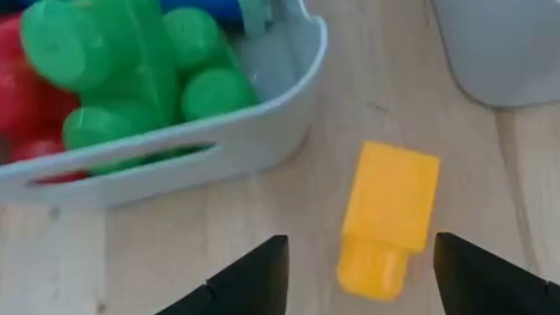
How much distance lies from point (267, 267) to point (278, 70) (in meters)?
0.127

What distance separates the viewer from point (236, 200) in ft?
0.587

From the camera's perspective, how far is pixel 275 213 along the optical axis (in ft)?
0.575

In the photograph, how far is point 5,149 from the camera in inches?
6.38

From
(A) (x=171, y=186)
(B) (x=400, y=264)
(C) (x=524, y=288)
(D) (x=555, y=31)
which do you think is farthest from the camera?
(A) (x=171, y=186)

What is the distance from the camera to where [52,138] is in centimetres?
14.3

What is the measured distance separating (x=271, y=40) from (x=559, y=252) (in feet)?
0.547

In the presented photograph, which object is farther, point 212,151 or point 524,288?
point 212,151

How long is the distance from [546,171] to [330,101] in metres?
0.106

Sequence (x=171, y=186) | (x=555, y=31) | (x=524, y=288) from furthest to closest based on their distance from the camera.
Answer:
(x=171, y=186), (x=555, y=31), (x=524, y=288)

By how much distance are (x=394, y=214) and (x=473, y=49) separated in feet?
0.262

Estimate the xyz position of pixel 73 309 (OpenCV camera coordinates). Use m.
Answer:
(-0.088, 0.066, 0.173)

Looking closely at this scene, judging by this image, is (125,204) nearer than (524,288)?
No

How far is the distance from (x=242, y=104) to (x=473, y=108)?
4.36 inches

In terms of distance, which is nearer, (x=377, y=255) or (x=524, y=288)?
(x=524, y=288)

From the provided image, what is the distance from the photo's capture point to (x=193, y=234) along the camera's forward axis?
0.581 feet

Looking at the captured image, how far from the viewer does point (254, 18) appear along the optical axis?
0.184 metres

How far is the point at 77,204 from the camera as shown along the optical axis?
0.531 ft

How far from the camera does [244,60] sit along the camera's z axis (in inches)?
7.69

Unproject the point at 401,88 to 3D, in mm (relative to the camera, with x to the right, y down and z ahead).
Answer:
(60, -34, 186)

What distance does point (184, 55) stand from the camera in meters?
0.156

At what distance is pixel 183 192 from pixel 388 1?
14.0 centimetres

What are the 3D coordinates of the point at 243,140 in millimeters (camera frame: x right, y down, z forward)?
(-11, -5, 125)
